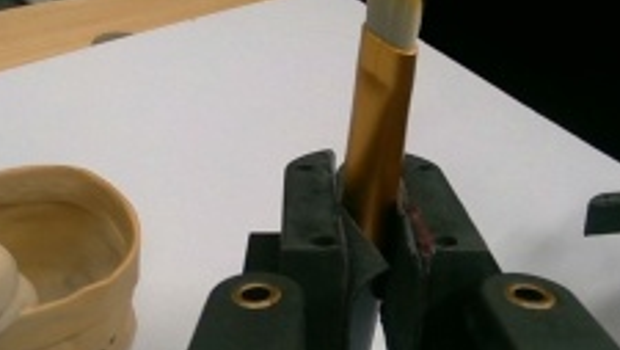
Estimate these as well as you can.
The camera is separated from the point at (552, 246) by 40.2 centimetres.
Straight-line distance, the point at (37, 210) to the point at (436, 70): 39.3 centimetres.
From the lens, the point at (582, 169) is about 48.4 centimetres away.
